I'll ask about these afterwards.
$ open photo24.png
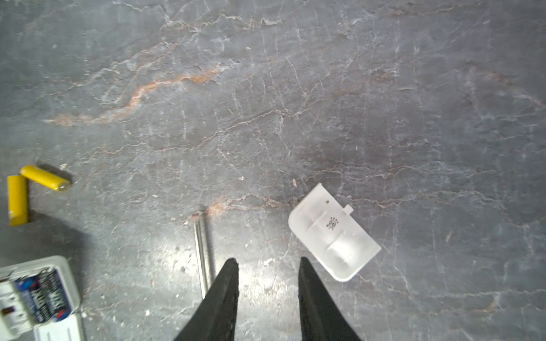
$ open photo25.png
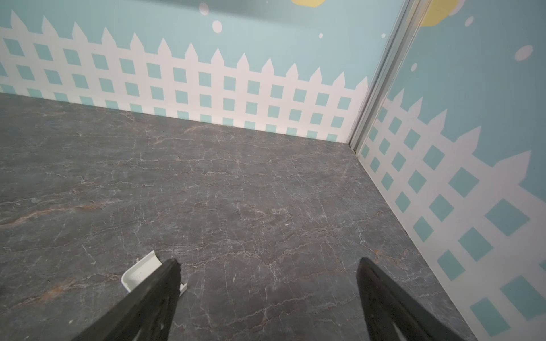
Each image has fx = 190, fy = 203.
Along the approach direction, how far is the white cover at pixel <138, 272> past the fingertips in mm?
68
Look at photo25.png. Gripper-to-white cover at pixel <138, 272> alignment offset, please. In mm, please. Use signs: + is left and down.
(131, 96)
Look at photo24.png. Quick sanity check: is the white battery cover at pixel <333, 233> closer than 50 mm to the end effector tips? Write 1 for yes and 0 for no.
0
